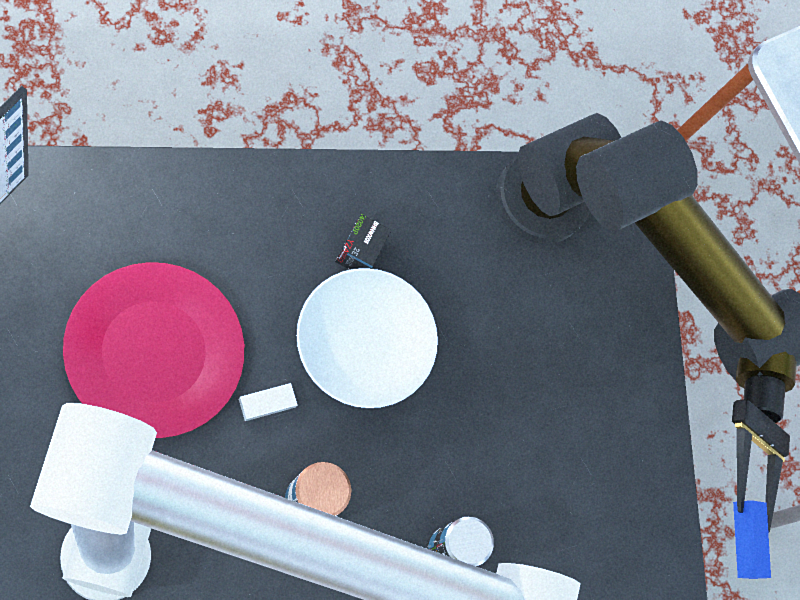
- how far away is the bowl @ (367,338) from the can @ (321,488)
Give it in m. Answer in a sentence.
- The estimated distance from the bowl @ (367,338) to the can @ (321,488) is 0.27 meters.
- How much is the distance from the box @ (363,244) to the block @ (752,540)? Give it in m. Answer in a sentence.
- The box @ (363,244) and the block @ (752,540) sit about 0.67 meters from each other.
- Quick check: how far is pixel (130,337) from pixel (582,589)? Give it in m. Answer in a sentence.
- Measured point to point, pixel (130,337) and pixel (582,589) are 0.72 meters apart.
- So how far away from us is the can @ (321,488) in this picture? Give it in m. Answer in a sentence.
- From the viewpoint of this photo, the can @ (321,488) is 2.18 meters away.
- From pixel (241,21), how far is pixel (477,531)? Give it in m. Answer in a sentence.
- The direct distance between pixel (241,21) and pixel (477,531) works out to 1.32 meters.
